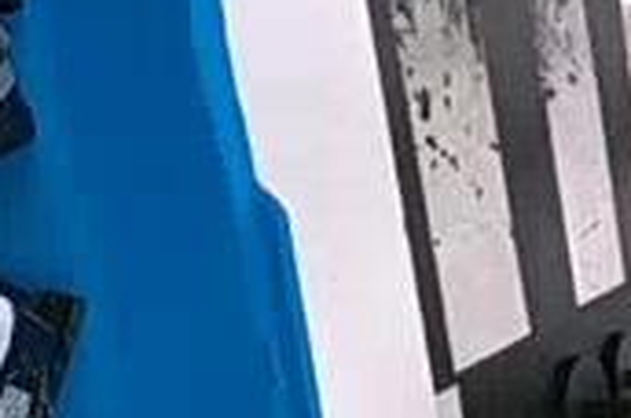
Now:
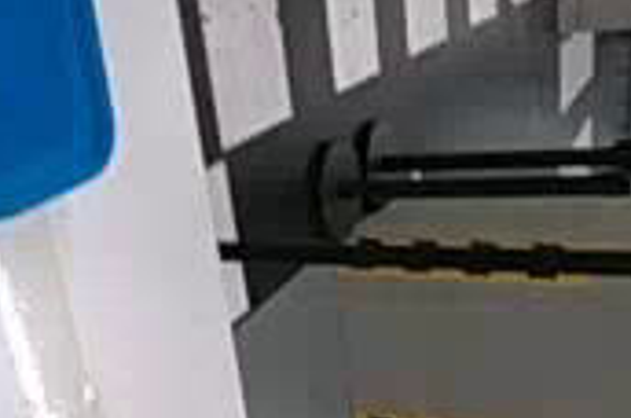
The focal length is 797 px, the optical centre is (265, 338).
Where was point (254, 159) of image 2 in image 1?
[490, 381]
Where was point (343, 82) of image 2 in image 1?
[584, 295]
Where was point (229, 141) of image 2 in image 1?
[462, 364]
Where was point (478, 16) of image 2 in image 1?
out of view
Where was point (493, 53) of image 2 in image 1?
out of view
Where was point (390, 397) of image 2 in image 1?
out of view
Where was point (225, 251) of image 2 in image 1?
out of view
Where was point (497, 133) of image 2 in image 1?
out of view
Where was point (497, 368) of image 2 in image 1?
out of view
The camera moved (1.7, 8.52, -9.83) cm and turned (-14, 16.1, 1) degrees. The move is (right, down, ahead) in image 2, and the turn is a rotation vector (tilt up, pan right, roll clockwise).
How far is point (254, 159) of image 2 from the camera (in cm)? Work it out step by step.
In image 1: (490, 381)
Lens distortion: small
Corrected for the turn = (490, 381) rotated by (14, -16.1, -1) degrees = (260, 183)
Disparity in y = 183 - 159 = 24 px
Pixels from centre = 183 - 338 = -155 px
Depth = (focal length × move down - pixels from centre × move ahead) / disparity = (797 × 8.52 - (-155) × (-9.83)) / 24 = (6790.44 - 1523.65) / 24 = 5266.79 / 24 = 219.4 cm
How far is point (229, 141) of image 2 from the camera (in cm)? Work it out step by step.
In image 1: (462, 364)
Lens distortion: small
Corrected for the turn = (462, 364) rotated by (14, -16.1, -1) degrees = (234, 166)
Disparity in y = 166 - 141 = 25 px
Pixels from centre = 166 - 338 = -172 px
Depth = (focal length × move down - pixels from centre × move ahead) / disparity = (797 × 8.52 - (-172) × (-9.83)) / 25 = (6790.44 - 1690.76) / 25 = 5099.68 / 25 = 204.0 cm
